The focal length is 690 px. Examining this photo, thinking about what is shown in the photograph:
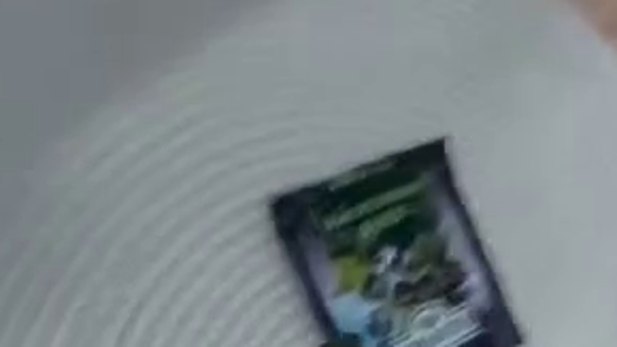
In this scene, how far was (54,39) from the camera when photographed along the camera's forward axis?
203 mm

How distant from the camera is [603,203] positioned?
256 mm

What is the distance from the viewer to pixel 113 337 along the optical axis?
19.2cm

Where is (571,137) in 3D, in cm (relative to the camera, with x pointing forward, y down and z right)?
(25.7, -1.5, 10.1)

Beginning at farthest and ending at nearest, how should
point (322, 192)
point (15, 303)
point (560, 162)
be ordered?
point (560, 162)
point (322, 192)
point (15, 303)

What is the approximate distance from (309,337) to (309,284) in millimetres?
16

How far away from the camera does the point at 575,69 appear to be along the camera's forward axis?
10.40 inches

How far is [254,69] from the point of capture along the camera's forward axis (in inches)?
8.66

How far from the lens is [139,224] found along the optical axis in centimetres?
20.0

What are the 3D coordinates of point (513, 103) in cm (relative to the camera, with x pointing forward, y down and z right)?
(25.1, -2.6, 7.6)

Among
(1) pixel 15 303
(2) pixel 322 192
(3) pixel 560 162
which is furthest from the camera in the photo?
(3) pixel 560 162

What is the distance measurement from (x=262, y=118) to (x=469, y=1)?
0.092 m

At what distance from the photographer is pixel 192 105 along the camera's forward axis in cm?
21.1

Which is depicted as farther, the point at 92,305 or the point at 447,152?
the point at 447,152

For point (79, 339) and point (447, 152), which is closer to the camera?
point (79, 339)

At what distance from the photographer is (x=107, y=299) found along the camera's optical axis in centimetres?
19.3

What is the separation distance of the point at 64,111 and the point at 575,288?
0.178 m

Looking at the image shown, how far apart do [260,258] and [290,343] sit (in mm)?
27

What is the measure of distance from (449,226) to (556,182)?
5.2cm

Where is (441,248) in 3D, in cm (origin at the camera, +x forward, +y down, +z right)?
(22.6, 2.5, 4.4)

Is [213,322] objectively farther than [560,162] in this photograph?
No

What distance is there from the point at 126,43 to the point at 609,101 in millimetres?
180

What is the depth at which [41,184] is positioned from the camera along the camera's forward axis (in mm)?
194
